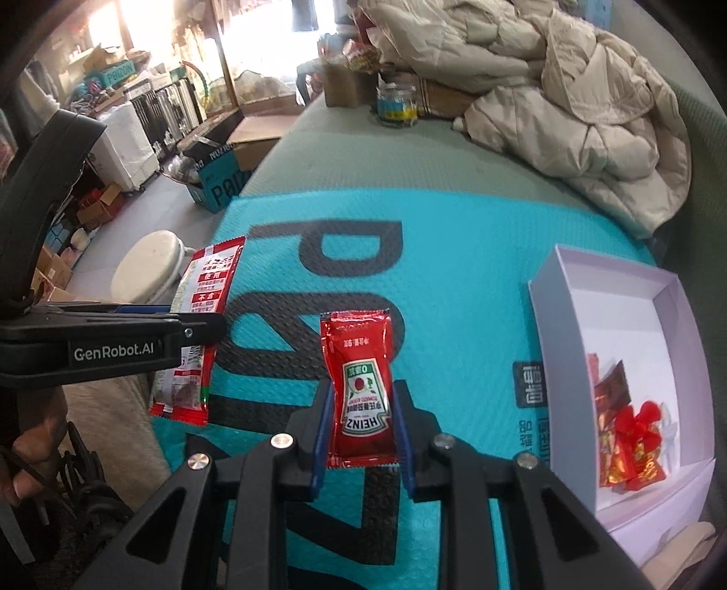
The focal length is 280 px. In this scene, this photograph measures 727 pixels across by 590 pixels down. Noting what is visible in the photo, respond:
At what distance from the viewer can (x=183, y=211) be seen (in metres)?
1.067

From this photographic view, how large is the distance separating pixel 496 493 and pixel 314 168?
1.372 feet

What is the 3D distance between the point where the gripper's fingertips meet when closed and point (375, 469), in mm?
70

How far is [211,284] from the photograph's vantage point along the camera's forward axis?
17.0 centimetres

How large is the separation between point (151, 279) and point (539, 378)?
0.757 metres

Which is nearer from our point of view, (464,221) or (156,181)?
(464,221)

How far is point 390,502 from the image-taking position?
147 mm

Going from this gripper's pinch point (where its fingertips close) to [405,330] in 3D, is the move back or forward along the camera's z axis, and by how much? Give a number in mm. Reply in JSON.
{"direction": "forward", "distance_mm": 87}

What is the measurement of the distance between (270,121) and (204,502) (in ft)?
3.389

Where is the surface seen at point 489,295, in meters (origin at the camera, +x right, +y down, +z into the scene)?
(0.113, -0.017, 0.229)

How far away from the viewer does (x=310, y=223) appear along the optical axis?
292 millimetres

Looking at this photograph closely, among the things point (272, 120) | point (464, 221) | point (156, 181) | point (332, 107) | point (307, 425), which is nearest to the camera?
point (307, 425)

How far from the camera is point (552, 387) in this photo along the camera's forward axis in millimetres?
173

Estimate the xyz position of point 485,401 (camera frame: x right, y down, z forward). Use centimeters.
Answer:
(9.0, 6.4, 18.2)

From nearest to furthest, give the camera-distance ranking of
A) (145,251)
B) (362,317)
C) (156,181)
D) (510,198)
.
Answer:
(362,317)
(510,198)
(145,251)
(156,181)

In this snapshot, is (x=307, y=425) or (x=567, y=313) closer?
(x=307, y=425)

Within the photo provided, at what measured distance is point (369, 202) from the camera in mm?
305

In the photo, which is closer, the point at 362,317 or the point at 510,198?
the point at 362,317

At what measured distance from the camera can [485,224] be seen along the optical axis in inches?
10.89

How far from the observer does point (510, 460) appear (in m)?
0.066

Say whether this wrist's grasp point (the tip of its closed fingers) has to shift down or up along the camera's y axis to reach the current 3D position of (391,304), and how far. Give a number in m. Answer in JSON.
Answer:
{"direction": "up", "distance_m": 0.044}

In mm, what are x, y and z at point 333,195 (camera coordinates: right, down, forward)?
(-34, -144, 317)

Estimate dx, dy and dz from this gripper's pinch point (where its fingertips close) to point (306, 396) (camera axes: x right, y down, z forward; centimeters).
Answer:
(-4.1, 2.3, 6.4)

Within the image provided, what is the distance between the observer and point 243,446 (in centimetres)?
17.6

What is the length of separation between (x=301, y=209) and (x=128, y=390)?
266 mm

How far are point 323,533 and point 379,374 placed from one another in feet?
0.395

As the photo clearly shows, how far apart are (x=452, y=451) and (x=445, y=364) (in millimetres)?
135
